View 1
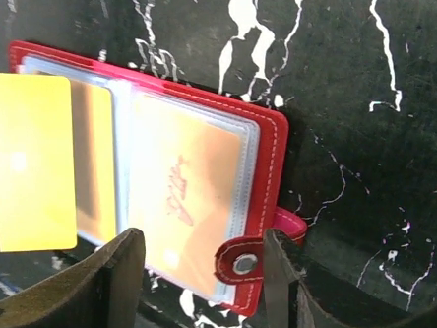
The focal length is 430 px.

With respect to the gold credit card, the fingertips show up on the right side of the frame.
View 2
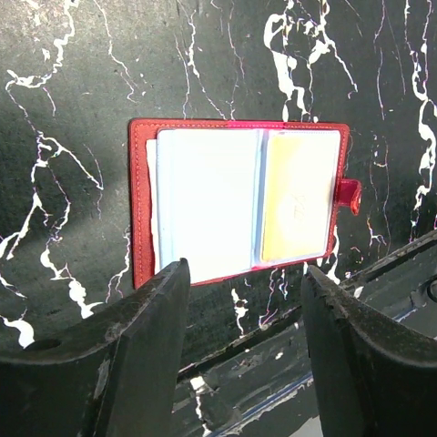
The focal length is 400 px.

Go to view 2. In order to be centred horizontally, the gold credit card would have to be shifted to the left.
